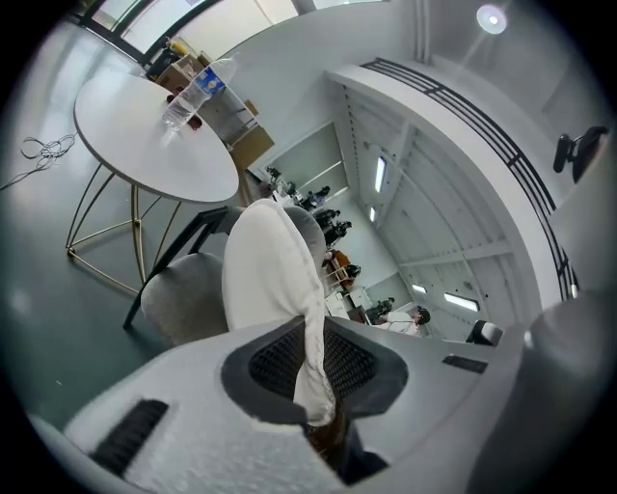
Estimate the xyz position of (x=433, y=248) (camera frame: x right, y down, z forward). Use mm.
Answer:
(2939, 69, 2815)

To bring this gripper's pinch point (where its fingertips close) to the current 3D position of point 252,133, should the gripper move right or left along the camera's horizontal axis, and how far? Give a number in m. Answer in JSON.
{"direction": "left", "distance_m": 1.159}

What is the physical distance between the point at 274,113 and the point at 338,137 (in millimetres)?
2039

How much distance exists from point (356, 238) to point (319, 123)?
3549mm

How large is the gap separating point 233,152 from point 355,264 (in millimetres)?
4589

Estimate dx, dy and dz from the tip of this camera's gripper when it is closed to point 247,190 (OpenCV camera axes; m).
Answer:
(-1.143, -1.076, 2.387)

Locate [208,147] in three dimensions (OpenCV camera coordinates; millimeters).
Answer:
(-296, -293, 334)

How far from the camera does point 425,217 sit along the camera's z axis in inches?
101.78

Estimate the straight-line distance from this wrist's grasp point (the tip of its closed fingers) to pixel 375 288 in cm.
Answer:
510.3

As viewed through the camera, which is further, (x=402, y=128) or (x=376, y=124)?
(x=376, y=124)

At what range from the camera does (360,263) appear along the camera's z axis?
464.0 cm

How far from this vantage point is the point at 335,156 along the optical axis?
4.305 meters

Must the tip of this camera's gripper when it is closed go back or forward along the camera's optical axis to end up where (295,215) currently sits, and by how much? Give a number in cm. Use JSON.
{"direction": "forward", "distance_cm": 45.8}

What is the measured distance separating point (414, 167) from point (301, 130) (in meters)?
2.589

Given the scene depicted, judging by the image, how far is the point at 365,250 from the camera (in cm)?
466.0

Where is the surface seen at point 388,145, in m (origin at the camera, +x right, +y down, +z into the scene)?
(1.596, -2.016, 2.369)

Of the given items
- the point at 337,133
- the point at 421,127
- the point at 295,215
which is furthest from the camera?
the point at 337,133

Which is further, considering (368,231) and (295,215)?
(368,231)

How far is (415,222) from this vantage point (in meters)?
3.076

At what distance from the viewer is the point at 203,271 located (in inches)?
15.23

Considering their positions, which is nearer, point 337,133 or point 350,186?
point 337,133

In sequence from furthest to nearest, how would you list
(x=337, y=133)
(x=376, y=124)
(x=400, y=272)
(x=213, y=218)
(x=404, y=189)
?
1. (x=400, y=272)
2. (x=337, y=133)
3. (x=404, y=189)
4. (x=376, y=124)
5. (x=213, y=218)

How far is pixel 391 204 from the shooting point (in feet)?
12.567

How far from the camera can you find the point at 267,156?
127.10 inches

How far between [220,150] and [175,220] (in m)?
0.904

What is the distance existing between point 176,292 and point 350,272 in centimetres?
477.3

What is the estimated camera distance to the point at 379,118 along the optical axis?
2.007 metres
